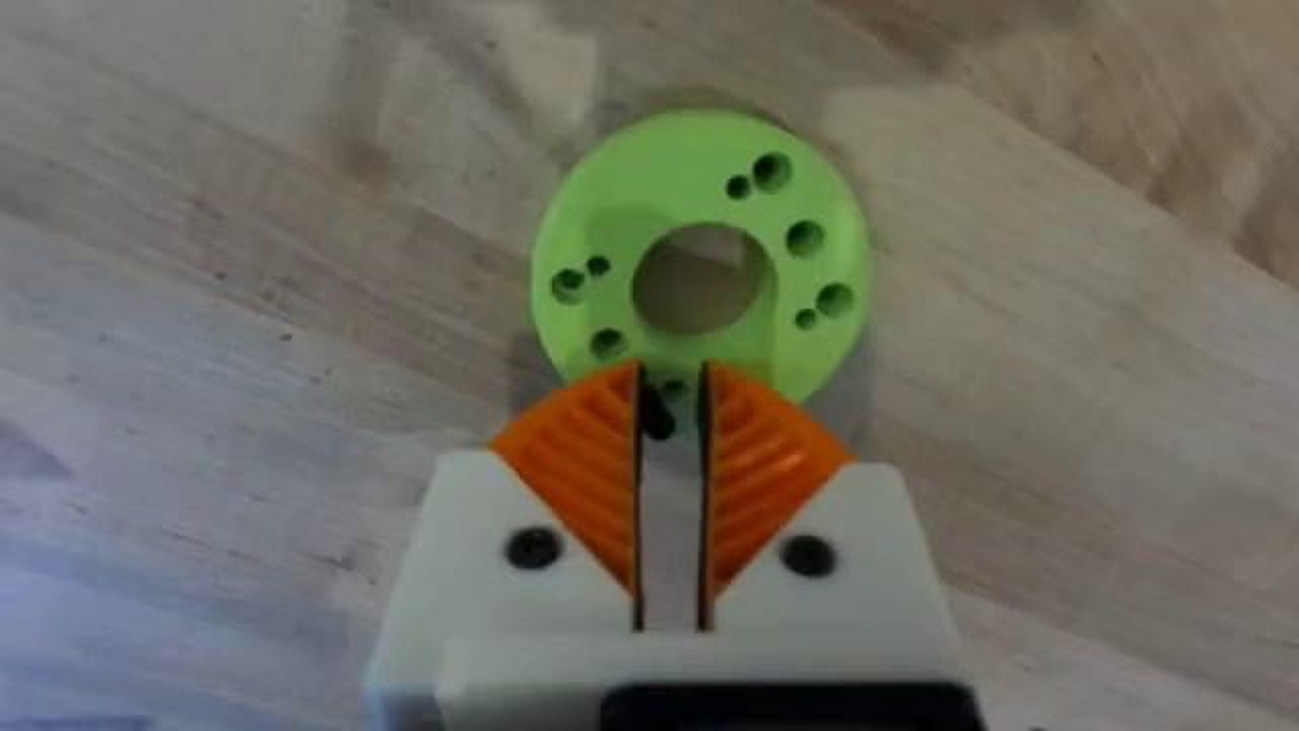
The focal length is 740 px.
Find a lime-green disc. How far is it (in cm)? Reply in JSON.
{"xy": [701, 165], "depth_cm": 19.5}
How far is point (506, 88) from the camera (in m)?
0.188
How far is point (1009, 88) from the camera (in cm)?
20.1
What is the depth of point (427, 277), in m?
0.205
